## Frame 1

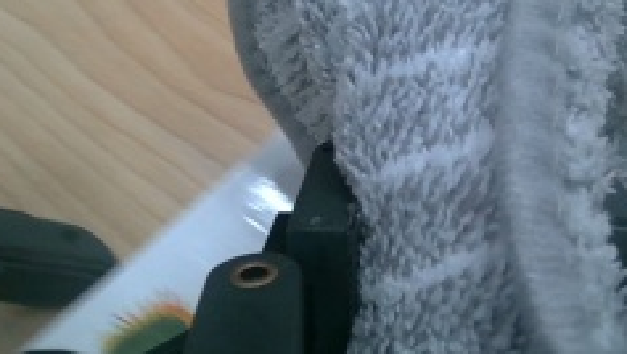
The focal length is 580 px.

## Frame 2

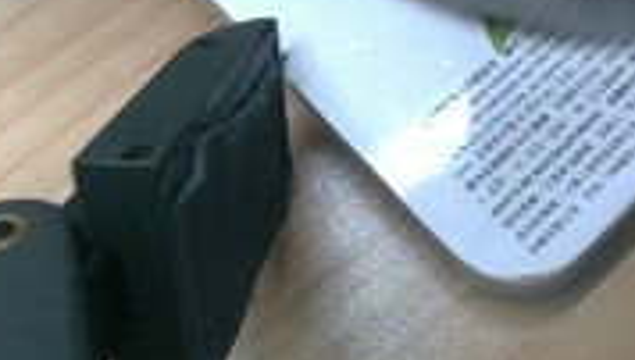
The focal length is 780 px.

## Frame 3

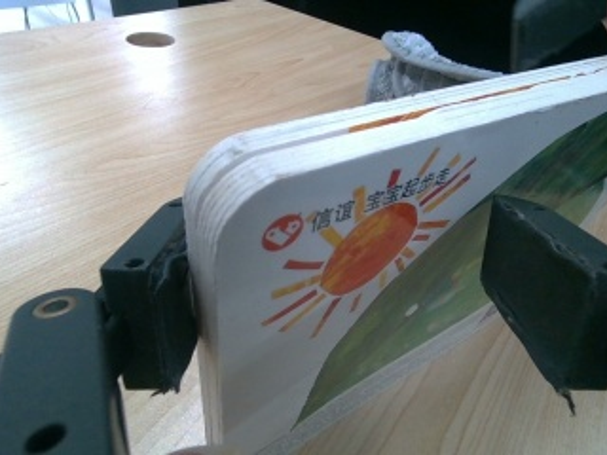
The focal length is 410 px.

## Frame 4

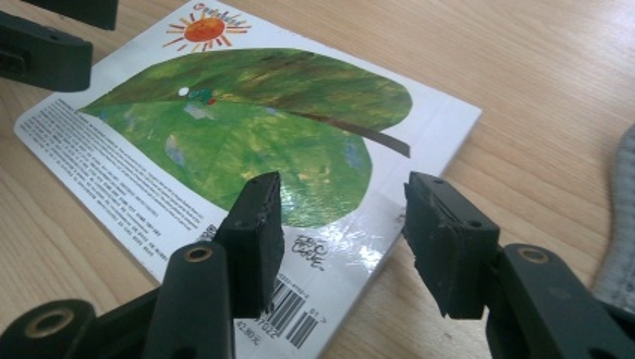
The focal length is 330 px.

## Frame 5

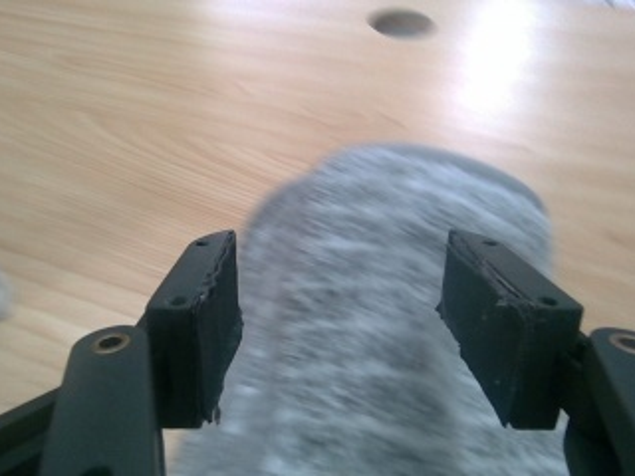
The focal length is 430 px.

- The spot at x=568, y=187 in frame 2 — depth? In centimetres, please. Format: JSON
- {"answer_cm": 9}
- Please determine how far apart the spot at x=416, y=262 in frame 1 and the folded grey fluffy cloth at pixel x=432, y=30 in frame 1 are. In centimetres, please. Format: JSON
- {"answer_cm": 3}
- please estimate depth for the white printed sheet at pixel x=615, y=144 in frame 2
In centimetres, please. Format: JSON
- {"answer_cm": 9}
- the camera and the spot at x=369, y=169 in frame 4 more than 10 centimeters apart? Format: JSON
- {"answer": true}
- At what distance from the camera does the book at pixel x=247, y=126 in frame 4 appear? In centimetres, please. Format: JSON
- {"answer_cm": 14}
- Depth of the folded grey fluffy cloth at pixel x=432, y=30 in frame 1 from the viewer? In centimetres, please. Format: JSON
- {"answer_cm": 8}
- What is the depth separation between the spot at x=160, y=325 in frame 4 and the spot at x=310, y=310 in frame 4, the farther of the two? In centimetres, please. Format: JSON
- {"answer_cm": 5}
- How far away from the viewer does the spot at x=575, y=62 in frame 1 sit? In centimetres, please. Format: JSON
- {"answer_cm": 7}
